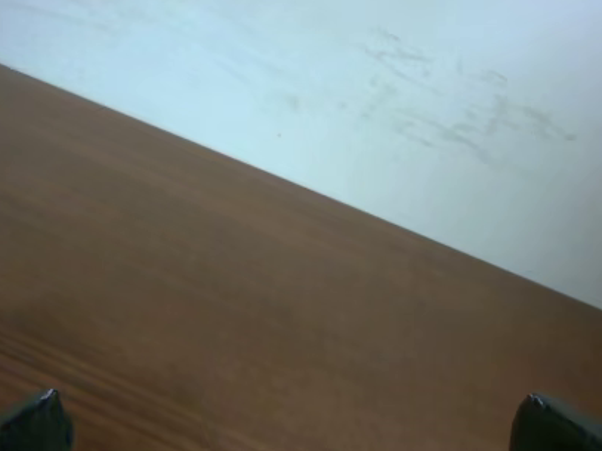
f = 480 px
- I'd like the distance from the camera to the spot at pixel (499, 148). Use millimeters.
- The distance between the lens and the spot at pixel (499, 148) is 577 mm.
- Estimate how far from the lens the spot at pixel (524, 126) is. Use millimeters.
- The spot at pixel (524, 126) lies at roughly 563 mm from the camera.
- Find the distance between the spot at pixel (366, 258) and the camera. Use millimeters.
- The depth of the spot at pixel (366, 258) is 535 mm.
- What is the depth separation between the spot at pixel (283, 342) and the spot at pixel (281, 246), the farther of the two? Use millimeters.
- In this image, the spot at pixel (281, 246) is behind the spot at pixel (283, 342) by roughly 121 mm.
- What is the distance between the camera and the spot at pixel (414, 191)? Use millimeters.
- The distance between the lens and the spot at pixel (414, 191) is 616 mm.
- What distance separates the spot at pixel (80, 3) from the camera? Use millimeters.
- The depth of the spot at pixel (80, 3) is 572 mm.
